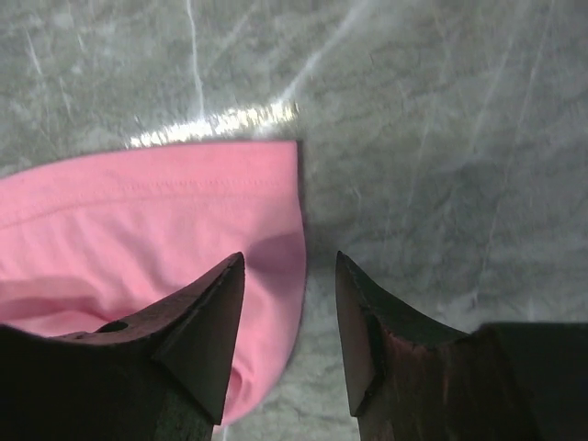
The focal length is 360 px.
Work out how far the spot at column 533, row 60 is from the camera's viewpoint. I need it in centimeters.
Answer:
12
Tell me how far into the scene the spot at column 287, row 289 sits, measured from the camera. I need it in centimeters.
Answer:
16
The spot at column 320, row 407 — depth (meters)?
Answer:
0.18
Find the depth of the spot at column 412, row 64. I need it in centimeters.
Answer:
13
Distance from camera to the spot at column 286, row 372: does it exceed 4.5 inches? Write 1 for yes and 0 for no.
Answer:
1
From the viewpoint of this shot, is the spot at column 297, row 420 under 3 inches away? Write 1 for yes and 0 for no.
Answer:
0
